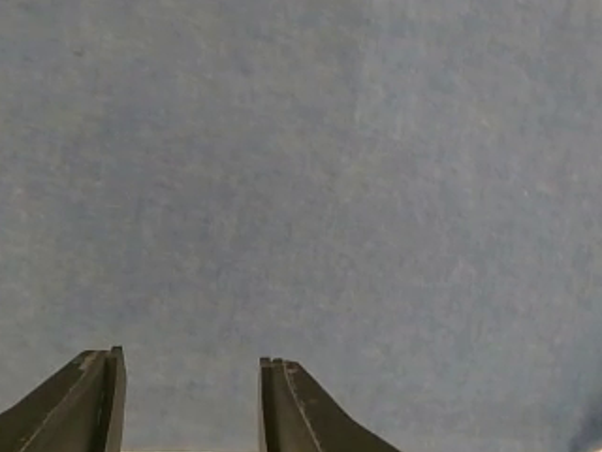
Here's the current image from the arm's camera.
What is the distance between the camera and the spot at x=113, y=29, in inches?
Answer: 11.3 inches
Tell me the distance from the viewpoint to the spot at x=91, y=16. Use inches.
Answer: 11.1 inches
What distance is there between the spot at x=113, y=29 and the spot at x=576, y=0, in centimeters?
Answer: 22.3 centimeters
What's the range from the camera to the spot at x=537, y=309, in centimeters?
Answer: 42.4 centimeters
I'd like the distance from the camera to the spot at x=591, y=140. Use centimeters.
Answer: 40.6 centimeters
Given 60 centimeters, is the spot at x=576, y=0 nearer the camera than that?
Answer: yes
